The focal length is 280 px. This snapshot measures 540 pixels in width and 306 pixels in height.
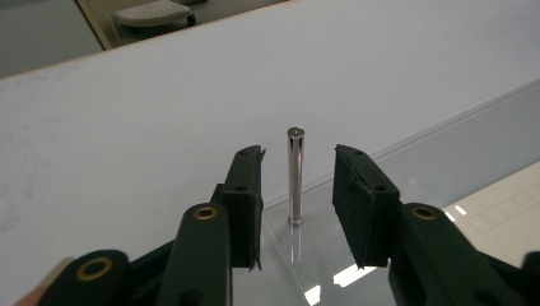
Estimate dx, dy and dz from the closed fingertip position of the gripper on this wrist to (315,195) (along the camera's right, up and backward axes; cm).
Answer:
(1.6, -1.7, -4.7)

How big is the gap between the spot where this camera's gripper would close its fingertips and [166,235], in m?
0.085

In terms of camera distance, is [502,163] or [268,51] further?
[268,51]

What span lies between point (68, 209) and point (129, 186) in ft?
0.120

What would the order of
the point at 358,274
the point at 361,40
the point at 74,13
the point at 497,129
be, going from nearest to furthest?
the point at 358,274 < the point at 497,129 < the point at 361,40 < the point at 74,13

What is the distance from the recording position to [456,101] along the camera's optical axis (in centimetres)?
20.3

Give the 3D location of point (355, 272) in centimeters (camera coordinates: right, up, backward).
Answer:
(4.1, -5.7, -13.2)

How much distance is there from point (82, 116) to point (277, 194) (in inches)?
6.88

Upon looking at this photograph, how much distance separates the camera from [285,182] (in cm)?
16.8

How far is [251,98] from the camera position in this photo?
0.222 meters

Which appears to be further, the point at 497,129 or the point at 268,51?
the point at 268,51

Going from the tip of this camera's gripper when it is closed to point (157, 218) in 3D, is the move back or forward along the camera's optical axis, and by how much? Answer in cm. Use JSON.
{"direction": "forward", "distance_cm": 4.5}

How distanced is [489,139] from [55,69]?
376 mm

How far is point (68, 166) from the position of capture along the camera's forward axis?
7.42 inches

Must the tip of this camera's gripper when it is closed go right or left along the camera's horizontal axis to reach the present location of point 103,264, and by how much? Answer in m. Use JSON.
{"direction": "left", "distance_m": 0.046}

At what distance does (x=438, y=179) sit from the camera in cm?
16.2

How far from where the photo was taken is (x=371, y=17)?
0.980 feet

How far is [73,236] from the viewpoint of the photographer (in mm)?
154

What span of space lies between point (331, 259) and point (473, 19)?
0.967ft

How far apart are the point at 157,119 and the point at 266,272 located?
5.67 inches

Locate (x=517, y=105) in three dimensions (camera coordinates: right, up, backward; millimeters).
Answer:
(177, 34, -196)

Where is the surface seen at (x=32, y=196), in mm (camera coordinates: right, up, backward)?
(-151, -28, -174)

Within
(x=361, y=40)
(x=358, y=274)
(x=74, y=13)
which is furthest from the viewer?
(x=74, y=13)

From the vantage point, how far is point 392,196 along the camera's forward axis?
74 mm

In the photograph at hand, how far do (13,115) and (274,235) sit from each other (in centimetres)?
24.4

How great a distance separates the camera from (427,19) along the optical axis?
286mm
